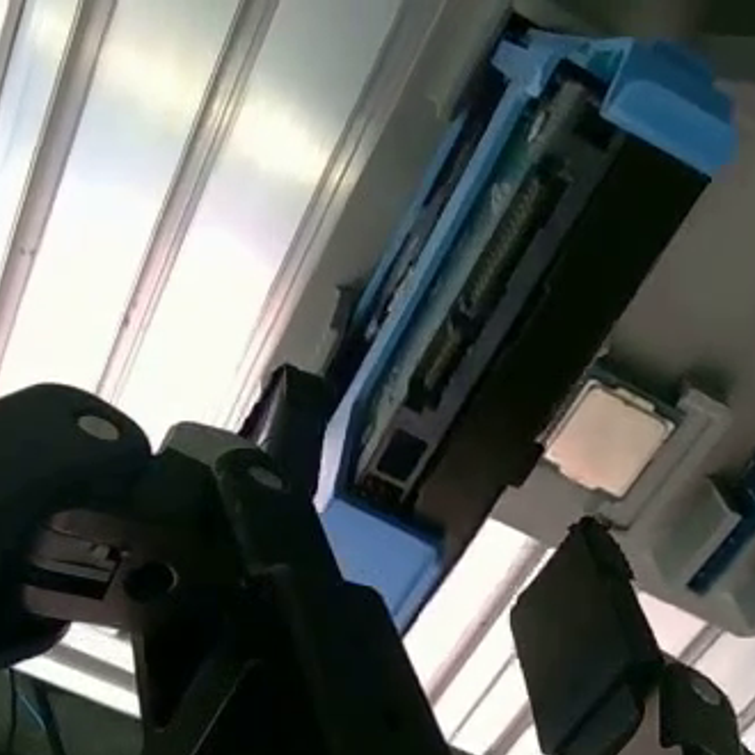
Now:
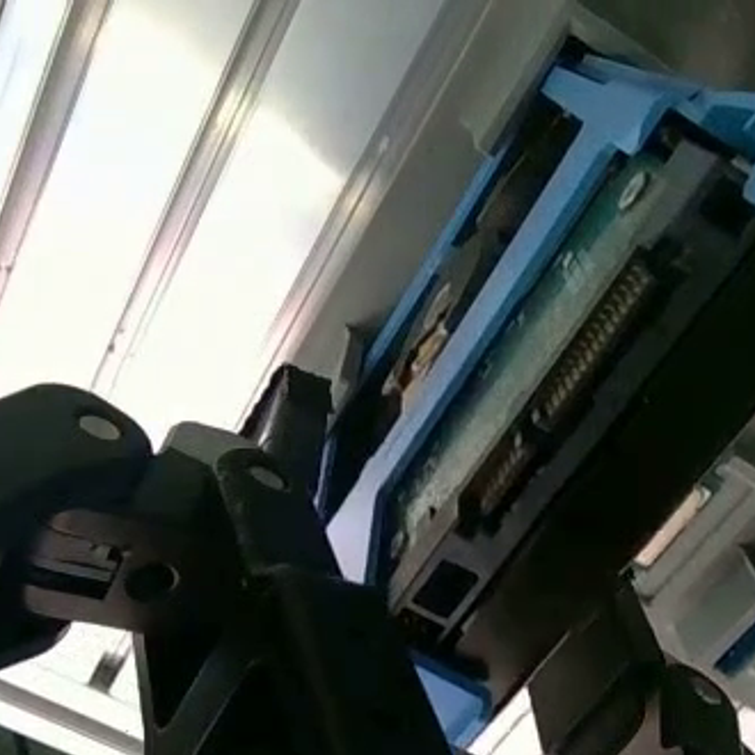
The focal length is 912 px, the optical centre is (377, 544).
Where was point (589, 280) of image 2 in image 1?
[506, 201]
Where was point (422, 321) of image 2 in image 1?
[397, 270]
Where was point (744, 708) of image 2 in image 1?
[721, 632]
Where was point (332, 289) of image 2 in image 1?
[322, 255]
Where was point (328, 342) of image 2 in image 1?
[320, 301]
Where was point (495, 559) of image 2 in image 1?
[439, 428]
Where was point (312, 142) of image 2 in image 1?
[296, 125]
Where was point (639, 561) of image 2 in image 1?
[611, 491]
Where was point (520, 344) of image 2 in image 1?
[458, 260]
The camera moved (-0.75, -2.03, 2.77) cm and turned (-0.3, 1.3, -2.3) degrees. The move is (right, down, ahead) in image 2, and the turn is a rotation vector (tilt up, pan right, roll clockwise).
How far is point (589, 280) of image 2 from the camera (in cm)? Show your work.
Same point in image 1: (506, 201)
Lens distortion: small
Corrected for the turn = (506, 201) rotated by (0.3, -1.3, 2.3) degrees = (499, 202)
Shift in x = 499 - 589 = -90 px
Pixels from centre = 499 - 377 = 122 px
Depth = (focal length · move right - pixels from centre · move ahead) / shift = (912 · (-0.75) - 122 · 2.77) / (-90) = (-684 - 337.94) / (-90) = -1021.94 / (-90) = 11.4 cm
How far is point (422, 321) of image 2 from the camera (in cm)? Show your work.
Same point in image 1: (397, 270)
Lens distortion: small
Corrected for the turn = (397, 270) rotated by (0.3, -1.3, 2.3) degrees = (387, 266)
Shift in y = 266 - 321 = -55 px
Pixels from centre = 266 - 544 = -278 px
Depth = (focal length · move down - pixels from centre · move ahead) / shift = (912 · (-2.03) - (-278) · 2.77) / (-55) = (-1851.36 - (-770.06)) / (-55) = -1081.3 / (-55) = 19.7 cm
